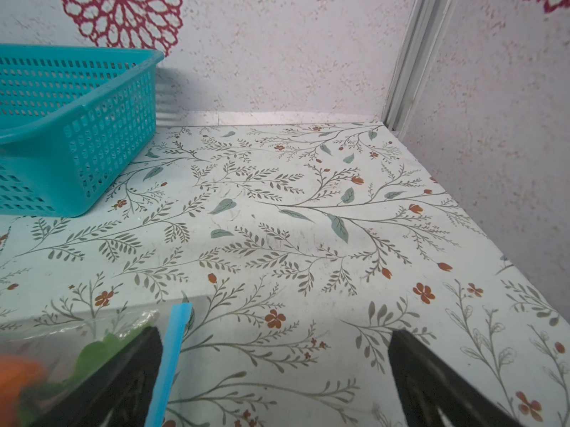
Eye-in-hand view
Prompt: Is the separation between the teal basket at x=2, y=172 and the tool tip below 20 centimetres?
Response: No

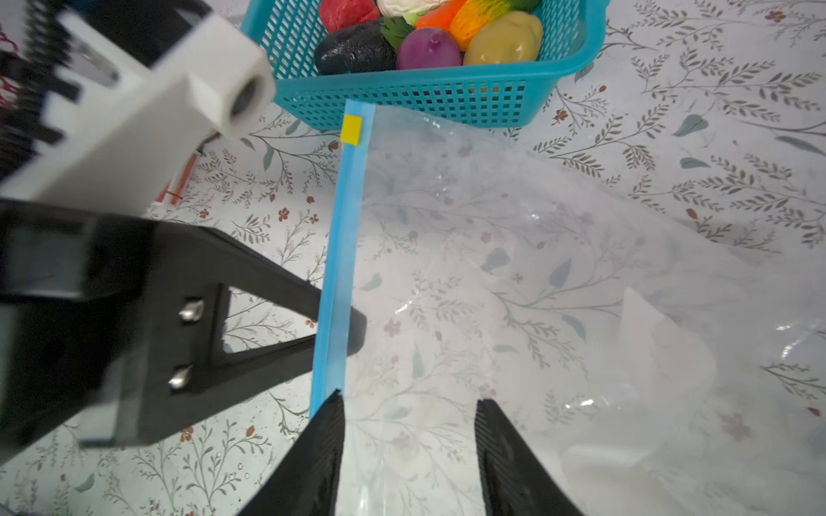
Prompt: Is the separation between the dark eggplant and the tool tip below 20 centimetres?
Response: No

